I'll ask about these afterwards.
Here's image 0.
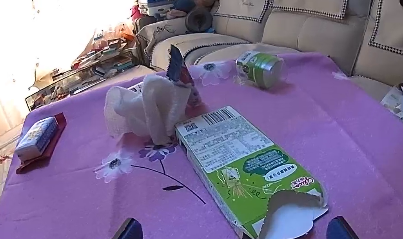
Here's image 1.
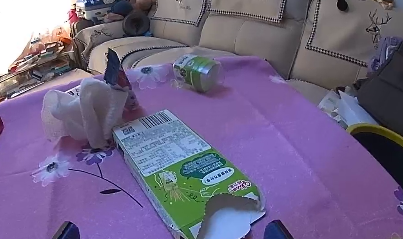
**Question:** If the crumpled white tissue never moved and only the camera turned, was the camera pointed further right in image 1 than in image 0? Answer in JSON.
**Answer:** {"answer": "yes"}

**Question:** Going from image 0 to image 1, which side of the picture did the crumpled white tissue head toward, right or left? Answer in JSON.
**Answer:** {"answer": "left"}

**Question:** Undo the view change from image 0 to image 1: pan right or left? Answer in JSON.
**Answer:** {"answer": "left"}

